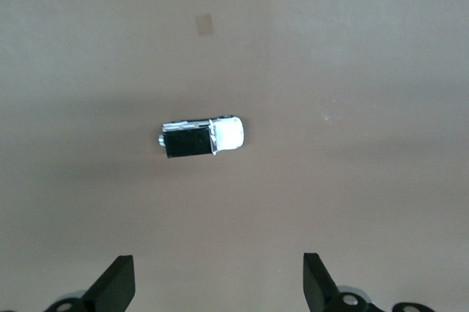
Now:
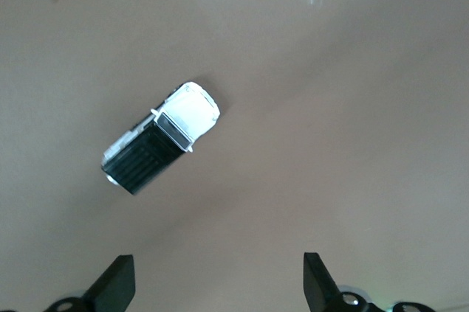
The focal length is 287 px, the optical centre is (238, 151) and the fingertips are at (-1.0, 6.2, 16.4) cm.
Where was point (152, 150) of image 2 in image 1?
[196, 141]
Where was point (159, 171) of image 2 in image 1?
[191, 154]
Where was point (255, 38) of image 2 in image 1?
[286, 118]
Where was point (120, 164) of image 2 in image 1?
[172, 136]
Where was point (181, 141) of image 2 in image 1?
[213, 146]
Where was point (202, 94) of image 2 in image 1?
[241, 129]
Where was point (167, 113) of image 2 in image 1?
[216, 127]
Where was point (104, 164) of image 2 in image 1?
[164, 131]
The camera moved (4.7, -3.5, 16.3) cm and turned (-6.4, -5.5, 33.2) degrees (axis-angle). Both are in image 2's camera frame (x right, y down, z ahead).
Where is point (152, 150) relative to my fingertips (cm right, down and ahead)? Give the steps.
Same point in image 1: (196, 141)
Lens distortion: small
Without the rotation = (196, 141) rotated by (6.4, 5.5, -33.2) degrees = (215, 128)
Disparity in x = 215 - 152 = 63 px
Pixels from centre = 215 - 238 = -23 px
Depth = (focal length × move right - pixels from centre × move ahead) / disparity = (287 × 4.7 - (-23) × 16.3) / 63 = (1348.9 - (-374.9)) / 63 = 1723.8 / 63 = 27.4 cm
Right of the camera = (x - centre x) × depth / focal length = (152 - 238) × 27.4 / 287 = -8.2 cm
Down from the camera = (y - centre y) × depth / focal length = (150 - 151) × 27.4 / 287 = -0.1 cm
Offset = (right, down, depth) - fingertips = (-8.2, -0.1, 27.4) - (-1.0, 6.2, 16.4) = (-7.2, -6.3, 11.0) cm
Would the fingertips close on that exact spot? no
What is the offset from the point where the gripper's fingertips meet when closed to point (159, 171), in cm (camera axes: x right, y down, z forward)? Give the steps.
Same point in image 1: (191, 154)
Lens distortion: small
Without the rotation = (191, 154) rotated by (6.4, 5.5, -33.2) degrees = (218, 141)
Disparity in x = 218 - 159 = 59 px
Pixels from centre = 218 - 238 = -20 px
Depth = (focal length × move right - pixels from centre × move ahead) / disparity = (287 × 4.7 - (-20) × 16.3) / 59 = (1348.9 - (-326)) / 59 = 1674.9 / 59 = 28.4 cm
Right of the camera = (x - centre x) × depth / focal length = (159 - 238) × 28.4 / 287 = -7.8 cm
Down from the camera = (y - centre y) × depth / focal length = (171 - 151) × 28.4 / 287 = 2.0 cm
Offset = (right, down, depth) - fingertips = (-7.8, 2.0, 28.4) - (-1.0, 6.2, 16.4) = (-6.8, -4.2, 12.0) cm
Would the fingertips close on that exact spot? no
